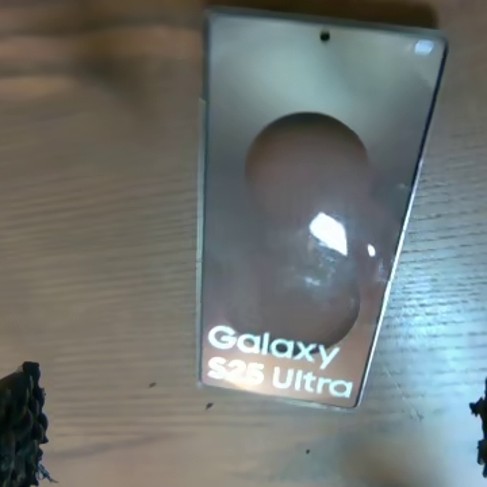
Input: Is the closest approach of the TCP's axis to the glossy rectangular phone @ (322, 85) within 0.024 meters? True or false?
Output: False.
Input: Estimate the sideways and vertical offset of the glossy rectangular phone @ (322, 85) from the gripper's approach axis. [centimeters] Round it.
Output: 2 centimeters to the right; 6 centimeters up.
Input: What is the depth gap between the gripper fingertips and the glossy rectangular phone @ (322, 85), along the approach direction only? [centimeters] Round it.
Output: 8 centimeters.
